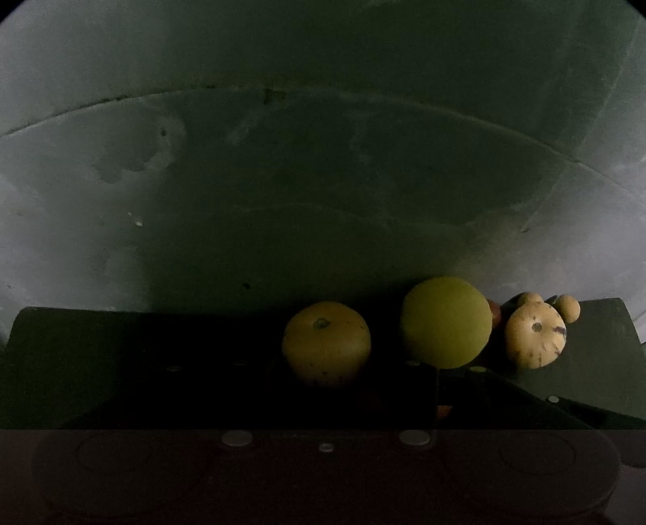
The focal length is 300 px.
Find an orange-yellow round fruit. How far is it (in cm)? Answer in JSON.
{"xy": [326, 343], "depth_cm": 12.5}
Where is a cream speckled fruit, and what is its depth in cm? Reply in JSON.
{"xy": [535, 335], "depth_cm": 16.6}
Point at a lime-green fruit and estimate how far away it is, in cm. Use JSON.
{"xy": [444, 323], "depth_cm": 14.7}
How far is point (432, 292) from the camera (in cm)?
15.6
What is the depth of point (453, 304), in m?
0.149
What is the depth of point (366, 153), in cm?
9.7
